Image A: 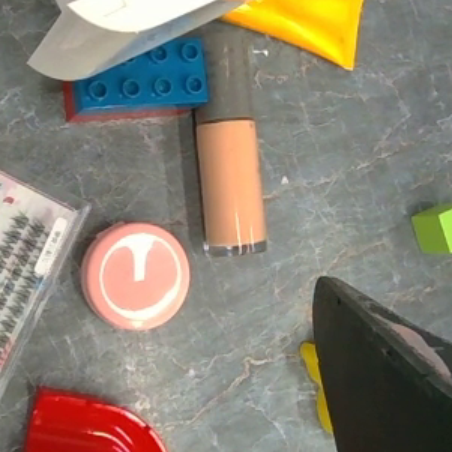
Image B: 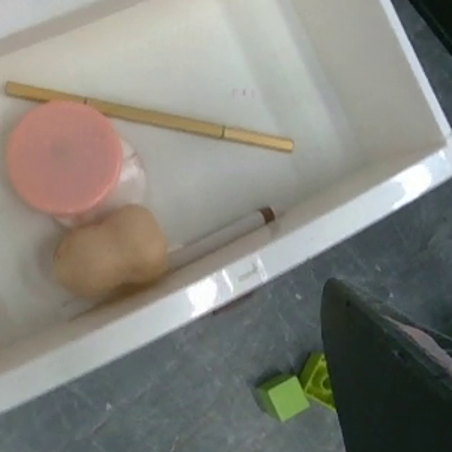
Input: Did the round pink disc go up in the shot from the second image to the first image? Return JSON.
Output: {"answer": "no"}
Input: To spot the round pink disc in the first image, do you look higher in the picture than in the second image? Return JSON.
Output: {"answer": "no"}
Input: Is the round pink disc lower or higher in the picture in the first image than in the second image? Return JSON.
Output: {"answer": "lower"}
